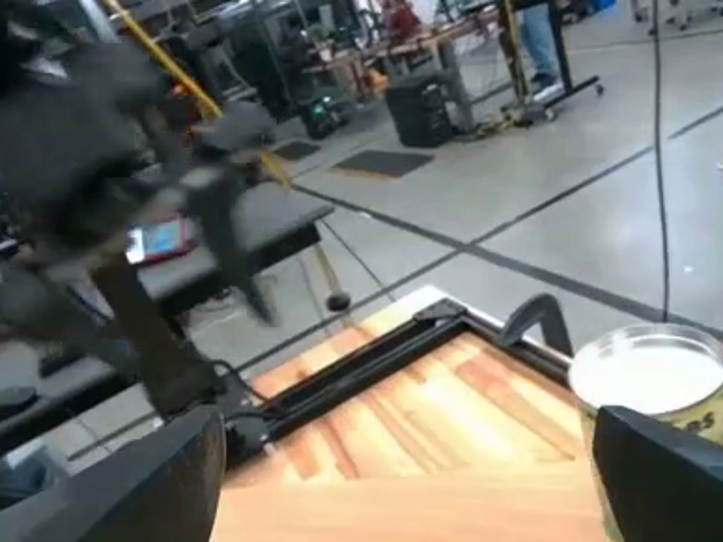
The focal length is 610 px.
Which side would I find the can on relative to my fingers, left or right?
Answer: right
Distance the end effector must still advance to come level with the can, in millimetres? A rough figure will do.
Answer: 157
